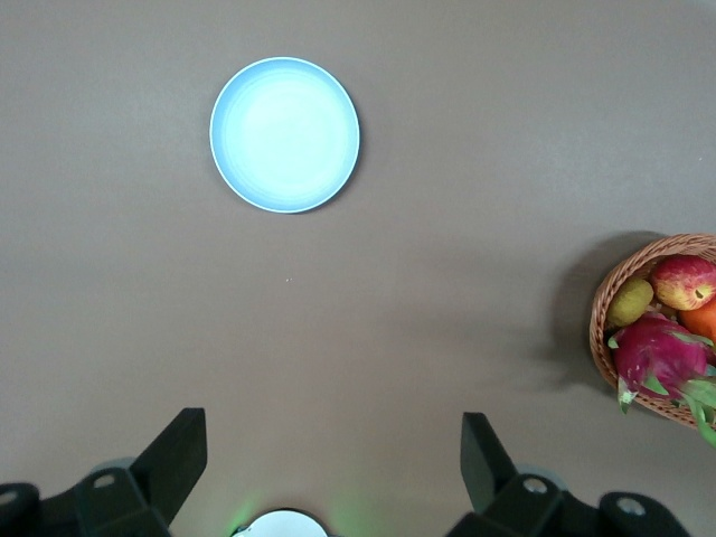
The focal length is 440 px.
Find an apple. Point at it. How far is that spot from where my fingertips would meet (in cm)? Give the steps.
Where the fingertips would meet: at (334, 437), depth ~ 16.4 cm
Apple: at (685, 279), depth ~ 55.6 cm
Ahead = object depth - fingertip depth = 55.6 - 16.4 = 39.2 cm
Right of the fingertips ~ 42.9 cm
Down from the fingertips ~ -5.5 cm
Distance = sqrt(ahead**2 + right**2 + down**2) = sqrt(39.2**2 + 42.9**2 + (-5.5)**2) = 58.4 cm
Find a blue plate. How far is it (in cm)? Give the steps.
Pixel: (284, 134)
Edges: (284, 57), (284, 212)
Apparent size = 212 - 57 = 155 px
Physical size ~ 19.7 cm
Distance = focal length * physical size / apparent size = 440 * 19.7 / 155 = 55.9 cm
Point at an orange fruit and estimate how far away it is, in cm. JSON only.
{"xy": [699, 321], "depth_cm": 57.0}
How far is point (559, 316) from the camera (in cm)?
64.3
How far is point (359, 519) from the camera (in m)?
0.714
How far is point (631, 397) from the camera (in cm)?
59.0
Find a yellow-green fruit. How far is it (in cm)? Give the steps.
Pixel: (632, 299)
Edges: (616, 325), (643, 280)
Apparent size = sqrt((643 - 616)**2 + (325 - 280)**2) = 52 px
Physical size ~ 6.9 cm
Distance = focal length * physical size / apparent size = 440 * 6.9 / 52 = 58.4 cm
